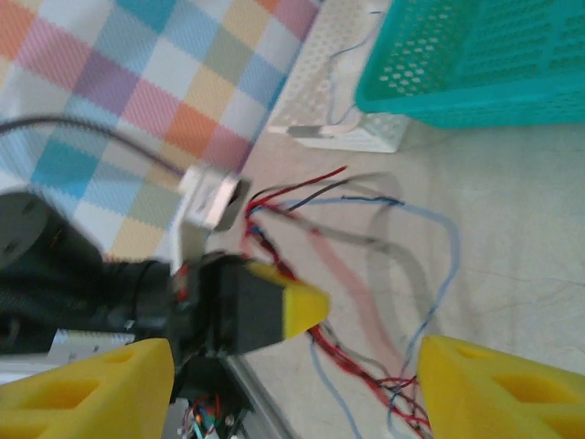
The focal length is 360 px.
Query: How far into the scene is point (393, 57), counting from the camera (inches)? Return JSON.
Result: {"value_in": 15.4}
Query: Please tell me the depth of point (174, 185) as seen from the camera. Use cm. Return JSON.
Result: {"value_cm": 76.7}
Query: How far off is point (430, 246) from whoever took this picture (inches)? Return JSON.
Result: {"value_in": 14.6}
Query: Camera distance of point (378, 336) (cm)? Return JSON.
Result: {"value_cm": 37.9}
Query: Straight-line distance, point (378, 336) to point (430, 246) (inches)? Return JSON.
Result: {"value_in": 4.3}
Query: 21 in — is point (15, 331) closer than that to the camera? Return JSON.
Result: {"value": true}
